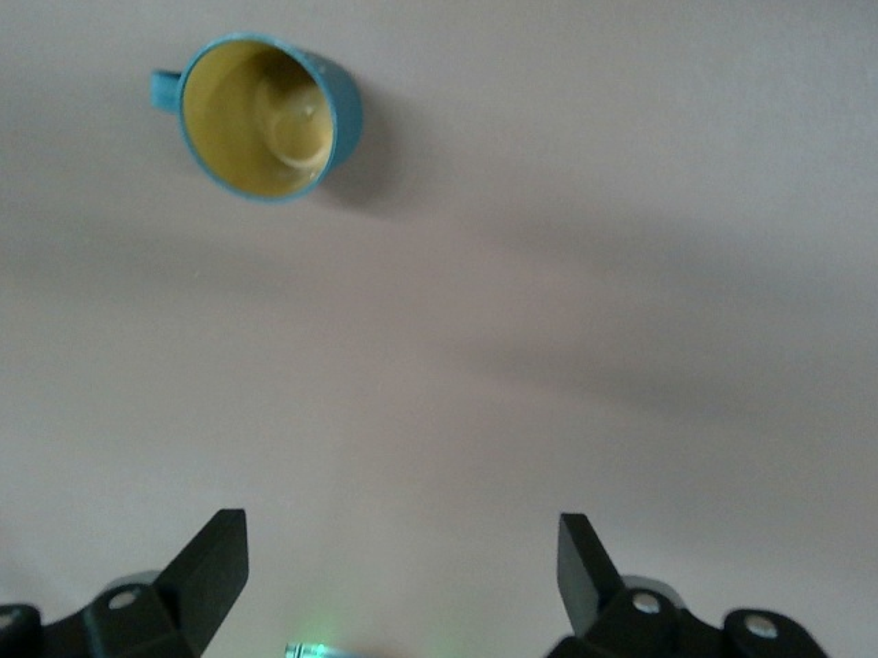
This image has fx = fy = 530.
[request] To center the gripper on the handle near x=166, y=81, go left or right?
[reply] left
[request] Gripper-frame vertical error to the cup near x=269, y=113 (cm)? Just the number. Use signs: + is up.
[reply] 18.4
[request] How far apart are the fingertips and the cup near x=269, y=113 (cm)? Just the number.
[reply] 30.3
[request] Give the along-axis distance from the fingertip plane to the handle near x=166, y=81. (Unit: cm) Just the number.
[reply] 13.9
